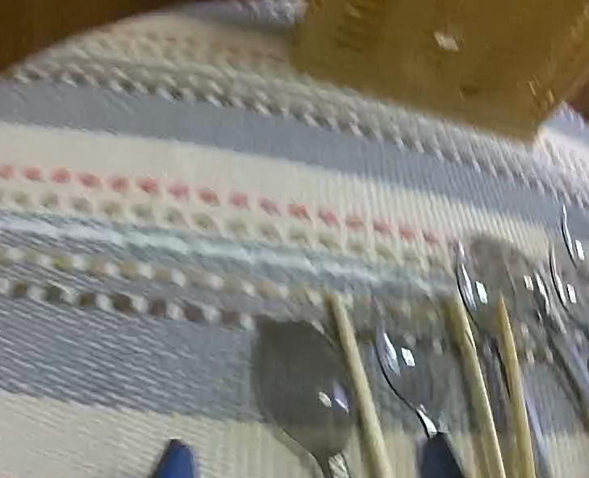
Would you say point (183, 230) or point (549, 51) is farther from the camera? Answer in a sentence.
Comparing how far point (183, 230) and point (549, 51) are from the camera, the farther is point (549, 51).
what is distance of point (2, 243) to the camera
Answer in a sentence.
Along the camera's viewing axis, point (2, 243) is 20.0cm out.
From this vantage point, how far off is point (285, 419)? Answer in a sentence.
Point (285, 419) is at a depth of 18.6cm.
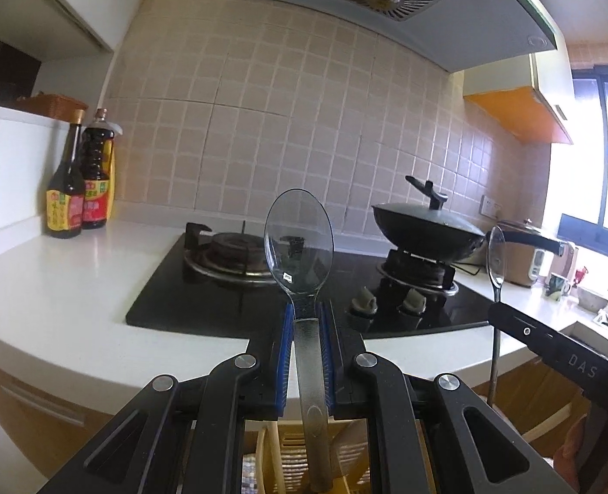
Would you say point (352, 408) or point (271, 43) is farther from the camera? Answer in a sentence.
Comparing how far point (352, 408) and point (271, 43) are from the camera, the farther is point (271, 43).
what is distance of point (180, 110) to the camera
Answer in a sentence.
Along the camera's viewing axis, point (180, 110) is 64.7cm out.
From this vantage point, how far off is point (85, 308)? Answer in a sentence.
Point (85, 308) is at a depth of 23.8cm.
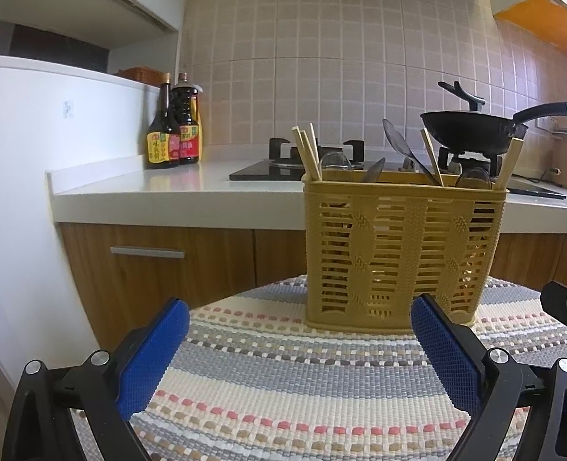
Would you say point (147, 68) or point (244, 367) is farther from the camera? Answer in a sentence.
Comparing how far point (147, 68) and point (244, 367) are from the camera, the farther is point (147, 68).
what is distance of point (200, 354) to the camera
Answer in a sentence.
Along the camera's viewing axis, point (200, 354) is 28.4cm out.
From this vantage point, how far off is point (146, 119)? Answer in a sentence.
Point (146, 119) is at a depth of 71.6cm.
